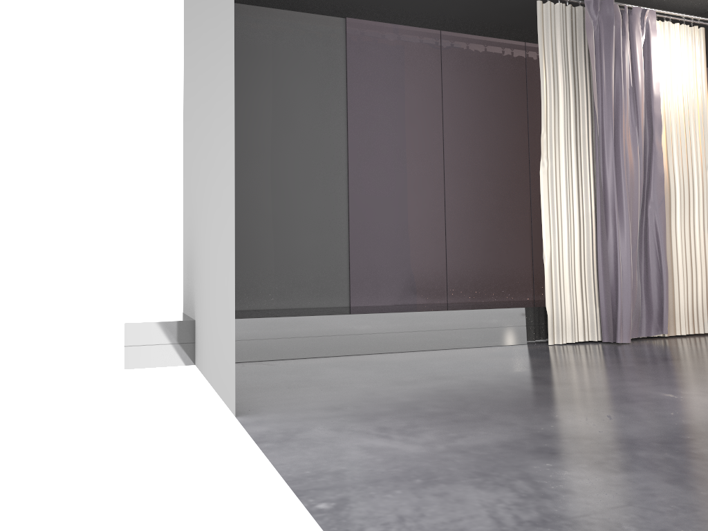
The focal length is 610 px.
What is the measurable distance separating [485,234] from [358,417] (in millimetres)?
3889

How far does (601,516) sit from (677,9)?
5585 mm

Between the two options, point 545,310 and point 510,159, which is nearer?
point 545,310

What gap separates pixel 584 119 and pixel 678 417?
3.28 meters

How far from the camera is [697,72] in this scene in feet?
18.6

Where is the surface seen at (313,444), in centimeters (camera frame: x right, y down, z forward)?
(-14, 73, 213)

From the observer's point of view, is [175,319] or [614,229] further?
[614,229]

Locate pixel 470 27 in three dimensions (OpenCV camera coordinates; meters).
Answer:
(1.15, -2.04, 6.02)

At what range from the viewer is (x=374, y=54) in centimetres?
582

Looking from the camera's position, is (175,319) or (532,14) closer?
(175,319)

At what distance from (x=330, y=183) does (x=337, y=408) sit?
10.4 feet

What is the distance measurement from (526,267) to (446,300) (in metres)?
0.97

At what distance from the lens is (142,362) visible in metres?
3.98

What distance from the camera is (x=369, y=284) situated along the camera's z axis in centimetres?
565

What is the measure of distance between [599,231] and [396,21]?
8.89 feet

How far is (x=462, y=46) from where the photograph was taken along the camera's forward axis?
616cm

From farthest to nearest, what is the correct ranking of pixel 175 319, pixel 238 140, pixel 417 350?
pixel 238 140 → pixel 417 350 → pixel 175 319

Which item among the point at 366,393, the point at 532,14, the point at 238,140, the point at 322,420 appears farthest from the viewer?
the point at 532,14

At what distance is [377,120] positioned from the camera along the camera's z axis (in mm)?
5786

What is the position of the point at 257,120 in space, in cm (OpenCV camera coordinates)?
(-85, -101, 541)

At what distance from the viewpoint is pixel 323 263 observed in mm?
5534

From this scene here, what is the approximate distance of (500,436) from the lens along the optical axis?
2197 millimetres

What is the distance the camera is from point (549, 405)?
270 centimetres
